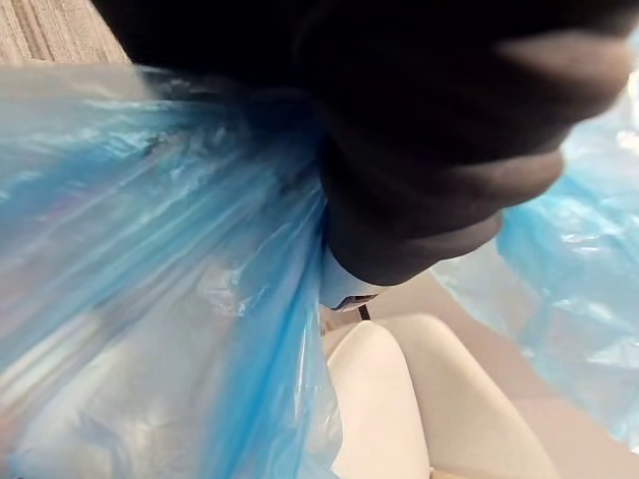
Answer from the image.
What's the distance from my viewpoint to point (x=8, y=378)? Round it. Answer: Relative to the camera, point (x=8, y=378) sits at a depth of 11 cm.
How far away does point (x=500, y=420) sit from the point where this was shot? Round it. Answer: The camera is separated from point (x=500, y=420) by 82 cm.
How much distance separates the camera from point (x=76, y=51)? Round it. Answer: The camera depth at point (x=76, y=51) is 68 cm.
